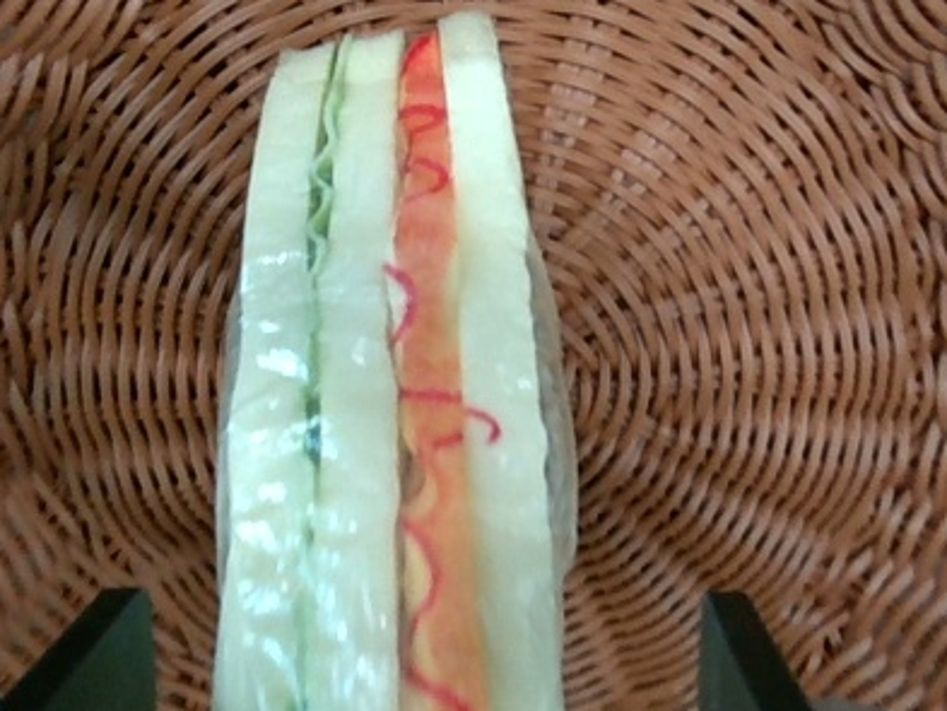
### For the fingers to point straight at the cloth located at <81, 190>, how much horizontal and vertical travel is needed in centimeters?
I can't tell, because I don't see any cloth.

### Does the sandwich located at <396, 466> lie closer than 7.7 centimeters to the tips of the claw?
Yes.

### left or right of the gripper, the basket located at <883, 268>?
Right.

